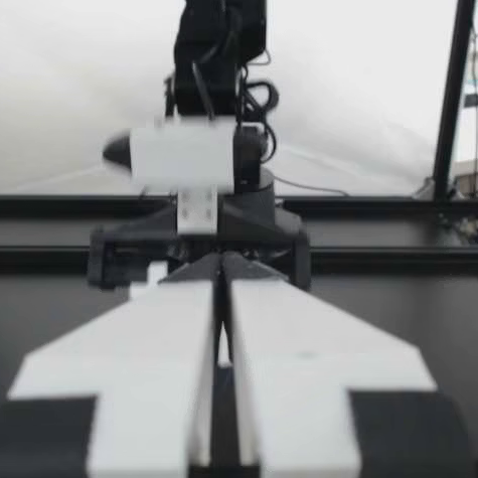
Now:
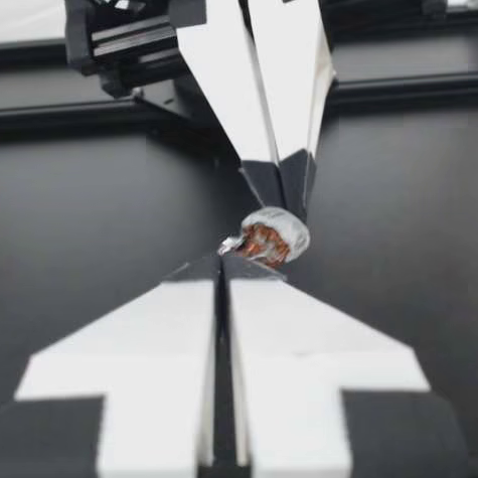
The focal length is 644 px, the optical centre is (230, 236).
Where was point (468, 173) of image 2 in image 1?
[405, 322]
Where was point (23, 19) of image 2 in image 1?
[56, 178]
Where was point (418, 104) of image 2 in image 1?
[370, 268]
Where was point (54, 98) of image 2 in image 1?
[78, 241]
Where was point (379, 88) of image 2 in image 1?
[340, 253]
